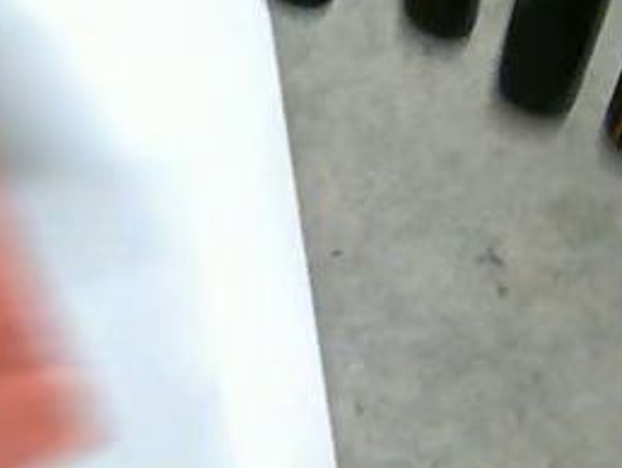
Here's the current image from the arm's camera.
Is the surface at (343, 206) further back in the scene than the surface at (68, 25)? True or false?
true

The surface at (191, 102) or the surface at (608, 191): which one is nearer the camera?
the surface at (191, 102)

Guess how far the surface at (83, 30) is from the lens.
31.2 centimeters

Estimate the distance between the camera and the surface at (148, 104).
35.6 centimeters

Give me the direct distance from the surface at (148, 104) to the surface at (83, 309).
9.9 centimeters

What's the distance from my viewpoint to the surface at (83, 309)?
28.7 centimeters

